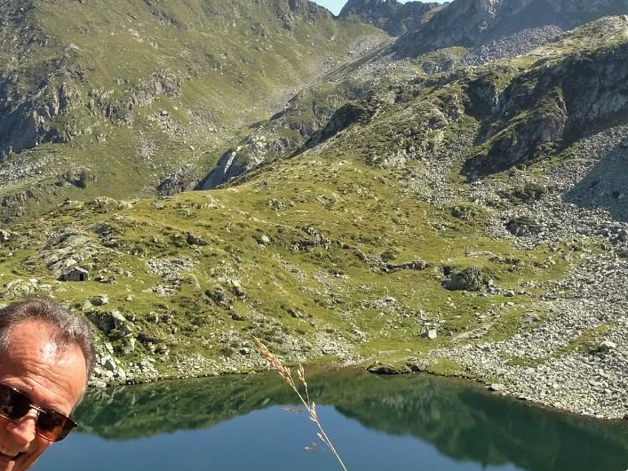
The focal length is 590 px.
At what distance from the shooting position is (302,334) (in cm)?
7718

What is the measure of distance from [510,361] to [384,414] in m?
17.2

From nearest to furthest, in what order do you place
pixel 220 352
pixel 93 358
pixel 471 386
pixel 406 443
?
1. pixel 93 358
2. pixel 406 443
3. pixel 471 386
4. pixel 220 352

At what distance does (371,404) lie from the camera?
195ft

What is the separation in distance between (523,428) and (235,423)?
2525 centimetres

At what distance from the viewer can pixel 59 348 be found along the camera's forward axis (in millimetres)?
4600

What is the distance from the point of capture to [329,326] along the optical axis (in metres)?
79.6

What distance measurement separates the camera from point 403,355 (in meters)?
71.1

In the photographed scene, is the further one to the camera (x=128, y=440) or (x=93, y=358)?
(x=128, y=440)

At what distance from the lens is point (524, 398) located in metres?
56.5

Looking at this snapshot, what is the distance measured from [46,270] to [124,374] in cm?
2197

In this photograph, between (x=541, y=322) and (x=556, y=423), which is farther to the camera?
(x=541, y=322)

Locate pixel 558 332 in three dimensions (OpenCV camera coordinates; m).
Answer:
(28.44, 11.16, 68.43)

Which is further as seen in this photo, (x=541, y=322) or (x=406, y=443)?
(x=541, y=322)

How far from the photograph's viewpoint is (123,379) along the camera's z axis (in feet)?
216

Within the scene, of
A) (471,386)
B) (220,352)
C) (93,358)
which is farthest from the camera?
(220,352)

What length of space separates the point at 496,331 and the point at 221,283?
36.3 m

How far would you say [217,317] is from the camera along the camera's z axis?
76.9 m

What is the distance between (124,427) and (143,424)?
1579 mm

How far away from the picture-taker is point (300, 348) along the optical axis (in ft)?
245

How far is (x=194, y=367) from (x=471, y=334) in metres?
33.4

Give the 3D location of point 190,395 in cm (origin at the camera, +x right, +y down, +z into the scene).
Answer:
(-1233, 1610, 6313)

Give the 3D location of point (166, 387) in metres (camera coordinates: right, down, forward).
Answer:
(-15.23, 15.75, 65.16)
